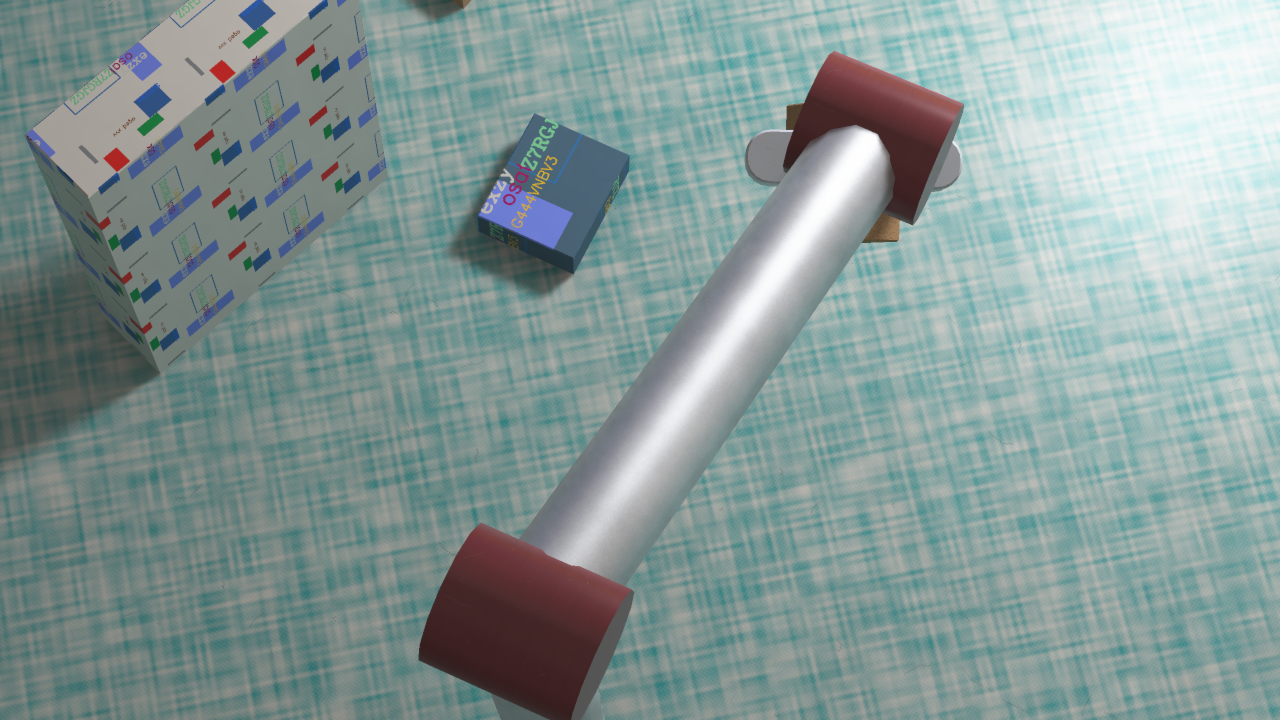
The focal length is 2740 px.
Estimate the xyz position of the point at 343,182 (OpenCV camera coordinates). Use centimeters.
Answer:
(-19.3, -11.5, 178.1)

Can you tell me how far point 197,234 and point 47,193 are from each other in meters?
0.203

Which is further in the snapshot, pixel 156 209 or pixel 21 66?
pixel 21 66

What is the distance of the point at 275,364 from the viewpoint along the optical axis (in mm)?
1782

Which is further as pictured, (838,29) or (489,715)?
(838,29)

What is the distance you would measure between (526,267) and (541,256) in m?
0.013

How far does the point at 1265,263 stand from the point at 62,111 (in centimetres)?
79.4

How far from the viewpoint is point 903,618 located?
1.725 metres

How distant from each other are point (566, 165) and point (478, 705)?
36.3cm

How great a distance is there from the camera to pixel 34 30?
186.9 centimetres

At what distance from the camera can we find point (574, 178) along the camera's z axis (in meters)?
1.805

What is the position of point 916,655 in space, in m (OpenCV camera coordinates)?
(0.173, 0.185, 1.717)

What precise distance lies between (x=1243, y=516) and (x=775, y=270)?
2.265 feet

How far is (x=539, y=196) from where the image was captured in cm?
180.0

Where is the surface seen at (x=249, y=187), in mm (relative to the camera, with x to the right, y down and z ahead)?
(-239, -106, 1676)

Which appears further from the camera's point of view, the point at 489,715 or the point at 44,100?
the point at 44,100

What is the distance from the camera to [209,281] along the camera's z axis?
1.731 m

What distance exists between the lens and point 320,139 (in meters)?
1.705

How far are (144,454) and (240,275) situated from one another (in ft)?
0.427

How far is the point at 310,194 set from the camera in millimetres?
1754

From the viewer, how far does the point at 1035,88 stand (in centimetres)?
186.4
